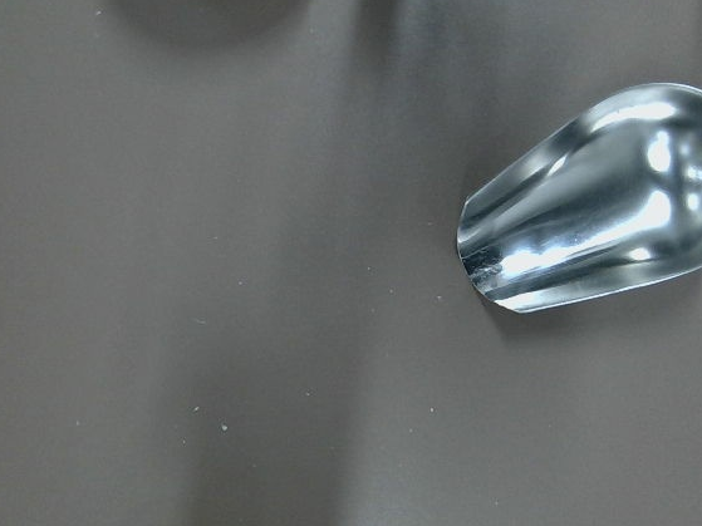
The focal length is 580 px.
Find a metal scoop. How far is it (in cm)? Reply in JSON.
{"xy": [628, 198], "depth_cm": 30.1}
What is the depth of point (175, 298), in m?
0.337
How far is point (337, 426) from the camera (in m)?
0.327
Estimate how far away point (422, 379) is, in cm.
32.5
